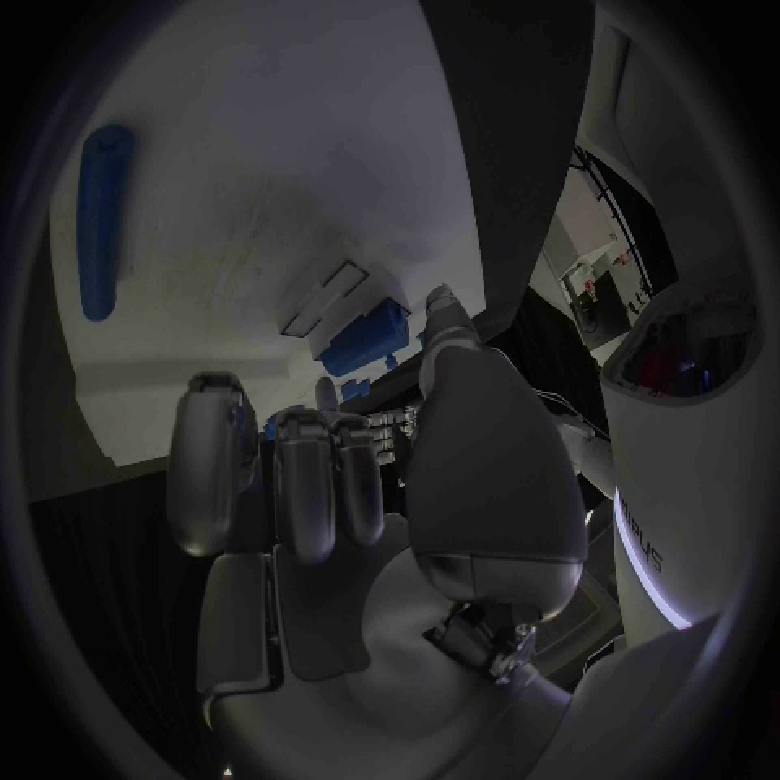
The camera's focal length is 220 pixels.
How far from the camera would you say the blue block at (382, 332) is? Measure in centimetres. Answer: 12.4 cm.
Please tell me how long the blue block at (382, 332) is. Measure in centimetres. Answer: 5.9 cm.
